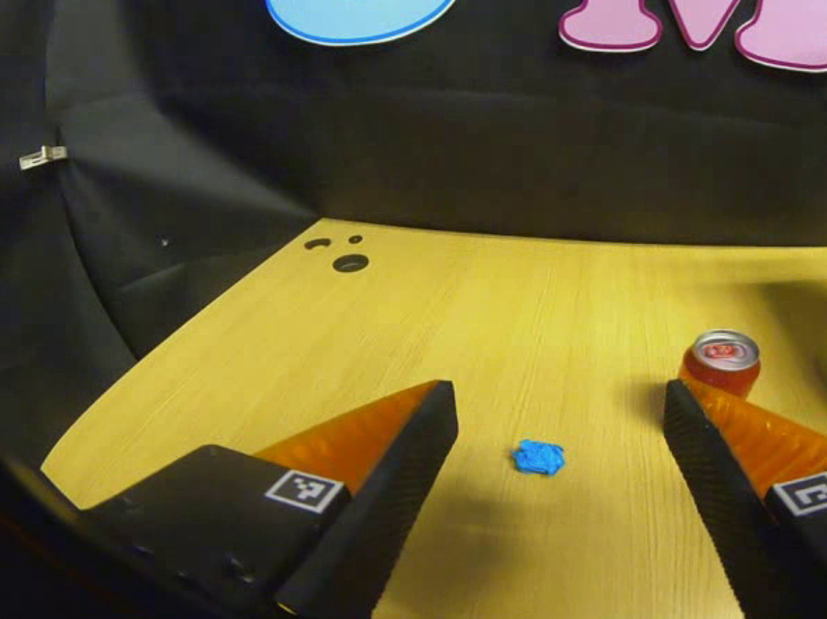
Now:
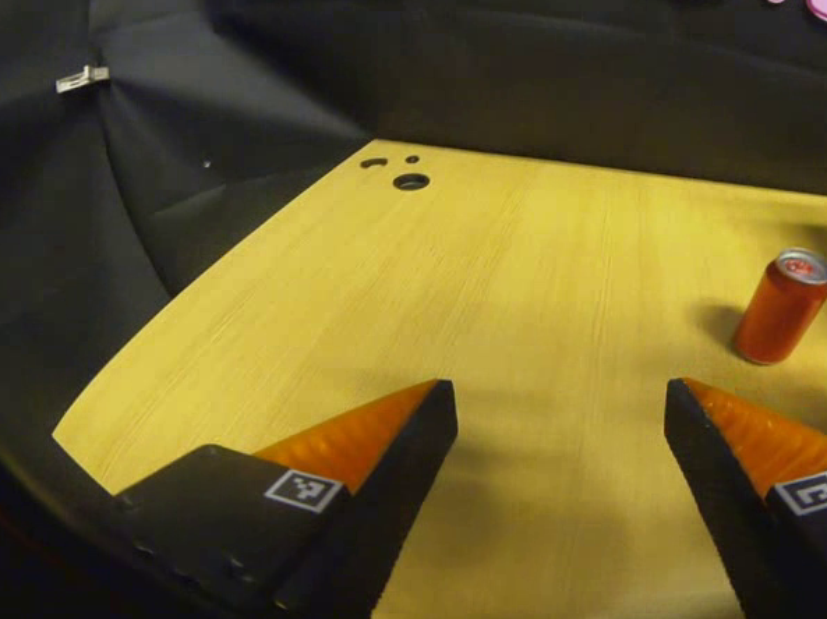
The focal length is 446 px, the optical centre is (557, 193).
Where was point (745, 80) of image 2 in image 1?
[678, 136]
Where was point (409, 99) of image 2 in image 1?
[346, 179]
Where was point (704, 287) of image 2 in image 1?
[639, 364]
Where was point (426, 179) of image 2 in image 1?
[366, 259]
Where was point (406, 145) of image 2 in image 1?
[350, 224]
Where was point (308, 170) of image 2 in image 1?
[257, 250]
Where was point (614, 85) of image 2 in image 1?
[540, 155]
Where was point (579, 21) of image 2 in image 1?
[496, 91]
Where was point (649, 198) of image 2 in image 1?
[589, 269]
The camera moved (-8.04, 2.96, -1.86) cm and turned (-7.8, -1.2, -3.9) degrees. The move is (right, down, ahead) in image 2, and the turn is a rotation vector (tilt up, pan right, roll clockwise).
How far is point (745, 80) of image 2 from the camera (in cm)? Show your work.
Same point in image 1: (678, 136)
Lens distortion: too large to triangulate
Estimated depth ~ 55.3 cm
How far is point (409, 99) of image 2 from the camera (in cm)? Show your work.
Same point in image 1: (346, 179)
Lens distortion: too large to triangulate
Estimated depth ~ 63.9 cm
